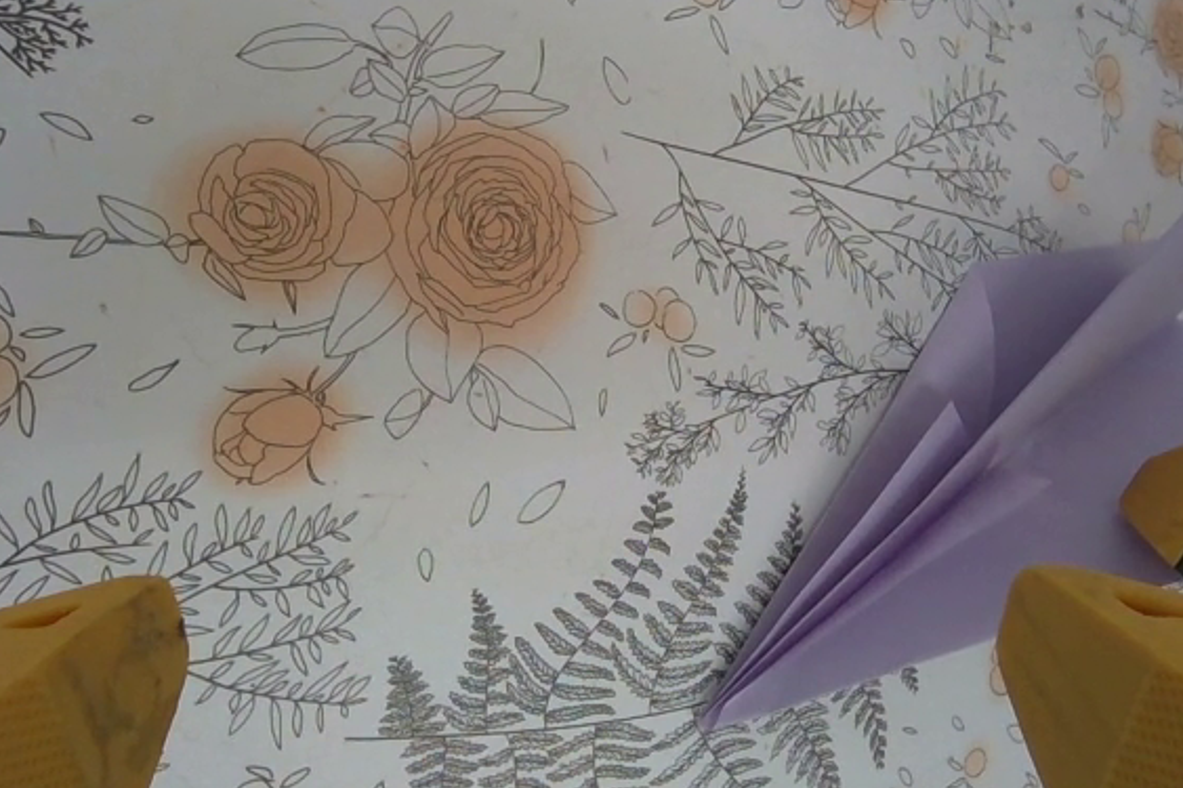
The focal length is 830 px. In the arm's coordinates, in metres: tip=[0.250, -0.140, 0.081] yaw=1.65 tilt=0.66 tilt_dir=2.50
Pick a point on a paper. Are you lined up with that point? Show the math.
Paper: at (1102, 383)
Where the gripper would land if lowered vertically: (416, 501)
Offset right in the image ≈ 0.210 m
Offset up in the image ≈ 0.014 m
Image right, in the arm's axes = (cos(yaw), sin(yaw)) = (cos(1.65), sin(1.65)) = (-0.079, 0.997)
Image up, in the arm's axes = (-sin(yaw), cos(yaw)) = (-0.997, -0.079)
Move = offset right * image right + offset up * image up = 0.210 * (-0.079, 0.997) + 0.014 * (-0.997, -0.079) = (-0.031, 0.208) m
Goal = tip + move = (0.250, -0.140) + (-0.031, 0.208) = (0.219, 0.068) m
Length of the move = sqrt((-0.031)^2 + 0.208^2) = 0.210 m
Lined up (within 0.02 m)? 0.210 >= 0.02, so no
